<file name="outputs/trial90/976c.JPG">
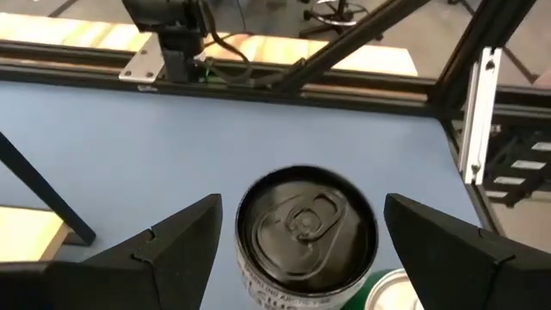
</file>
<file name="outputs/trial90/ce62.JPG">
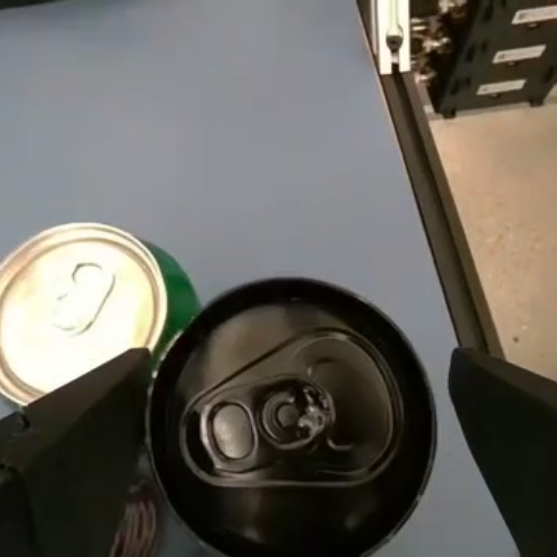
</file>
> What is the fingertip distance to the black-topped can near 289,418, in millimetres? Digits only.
14
